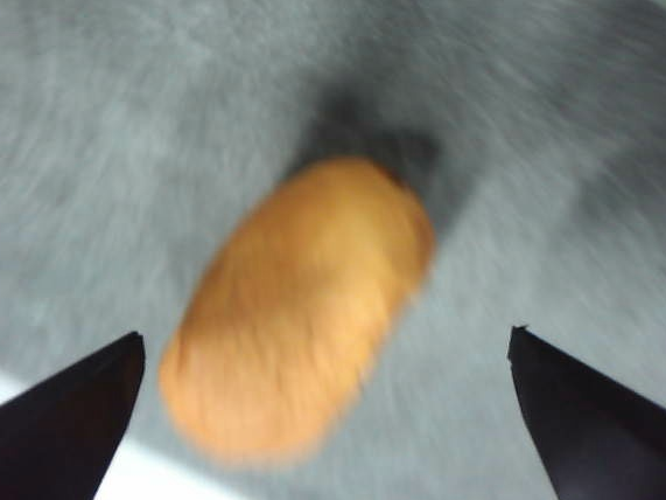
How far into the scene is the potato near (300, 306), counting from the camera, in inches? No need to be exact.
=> 5
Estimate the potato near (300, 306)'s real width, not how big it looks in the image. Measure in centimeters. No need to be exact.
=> 5
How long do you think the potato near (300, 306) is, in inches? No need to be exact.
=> 3
